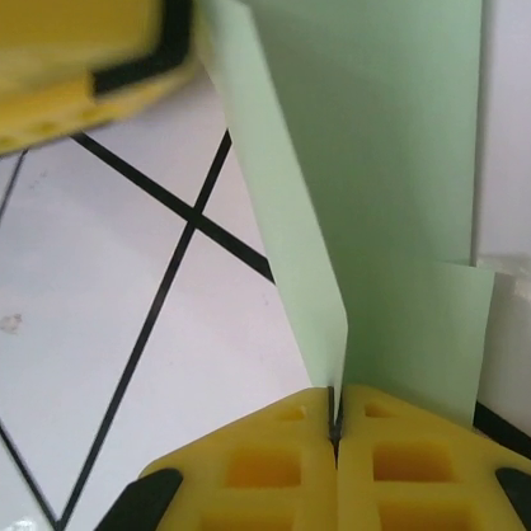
Input: Measure how far the paper at (390, 112) sits above or below the gripper's centerline in the wrist view.
Output: up 0.049 m
Input: Does the paper at (390, 112) lie on the left-hand or right-hand side of the gripper?
Output: right
Input: How far forward, along the gripper's axis, is the paper at (390, 112) from the tips of the jaws?
Output: 0.031 m
